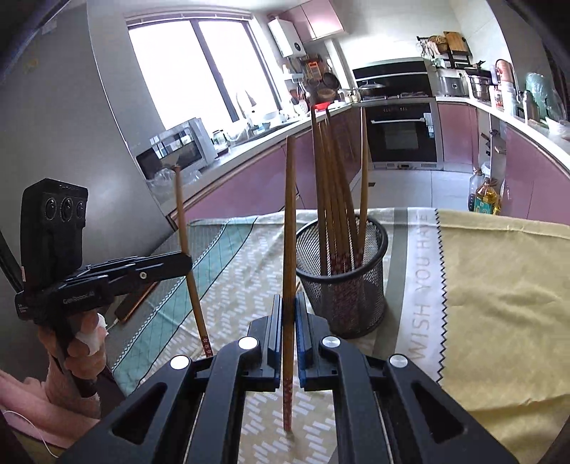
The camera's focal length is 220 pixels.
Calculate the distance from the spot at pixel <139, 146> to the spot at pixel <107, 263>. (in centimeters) Roughly 81.5cm in a straight line.
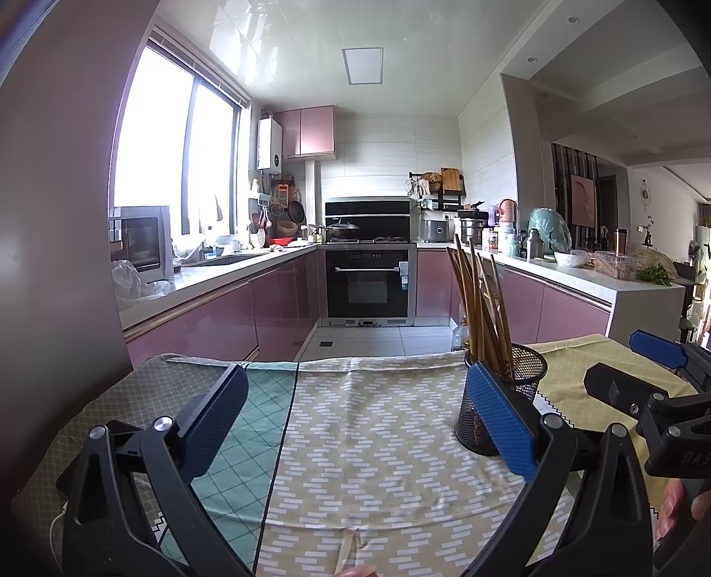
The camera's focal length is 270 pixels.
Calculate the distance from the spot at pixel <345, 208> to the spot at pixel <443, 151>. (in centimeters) Roughly 130.9cm in a straight line.
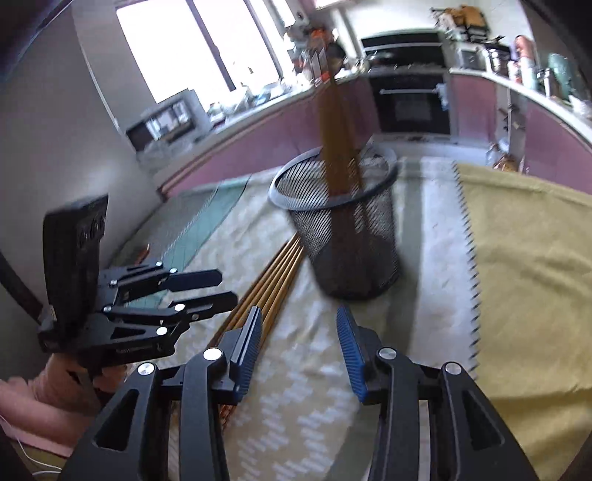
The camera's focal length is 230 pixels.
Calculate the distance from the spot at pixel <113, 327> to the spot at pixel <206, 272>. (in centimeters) Roughly 10.7cm in a straight line.
